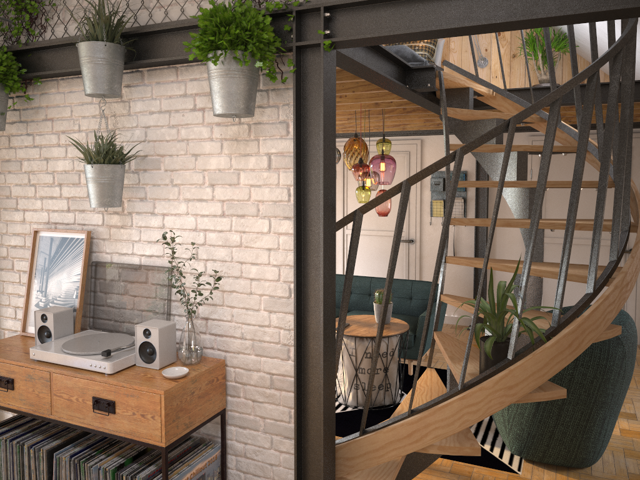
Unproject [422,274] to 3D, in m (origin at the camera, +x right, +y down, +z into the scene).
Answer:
(1.30, 0.73, 7.05)

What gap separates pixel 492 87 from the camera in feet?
13.8

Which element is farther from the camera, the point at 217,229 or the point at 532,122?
the point at 532,122

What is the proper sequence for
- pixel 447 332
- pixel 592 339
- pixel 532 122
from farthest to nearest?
1. pixel 447 332
2. pixel 532 122
3. pixel 592 339

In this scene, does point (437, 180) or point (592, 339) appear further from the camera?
point (437, 180)

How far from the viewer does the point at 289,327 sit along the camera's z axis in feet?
8.11

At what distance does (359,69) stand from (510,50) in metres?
4.32

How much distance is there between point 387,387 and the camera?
4342mm

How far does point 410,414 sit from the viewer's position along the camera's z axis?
2442 millimetres

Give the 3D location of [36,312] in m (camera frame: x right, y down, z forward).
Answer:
(-1.41, 0.48, 2.75)

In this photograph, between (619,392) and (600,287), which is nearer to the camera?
(600,287)

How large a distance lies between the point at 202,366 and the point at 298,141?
1.10 metres

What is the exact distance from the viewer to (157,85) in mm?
2695

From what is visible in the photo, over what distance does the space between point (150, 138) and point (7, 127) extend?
1047 mm

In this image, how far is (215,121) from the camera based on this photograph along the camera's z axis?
257cm

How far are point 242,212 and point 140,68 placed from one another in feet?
2.97

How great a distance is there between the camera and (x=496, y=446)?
12.3 feet

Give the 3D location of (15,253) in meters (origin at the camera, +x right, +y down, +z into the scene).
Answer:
(-1.75, 0.21, 3.19)

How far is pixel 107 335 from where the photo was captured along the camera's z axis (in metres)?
2.73

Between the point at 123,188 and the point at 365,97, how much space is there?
6.59 ft

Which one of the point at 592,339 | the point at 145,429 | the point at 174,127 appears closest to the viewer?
the point at 145,429

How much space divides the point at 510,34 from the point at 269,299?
5.20 metres

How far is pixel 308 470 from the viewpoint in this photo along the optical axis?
243 cm
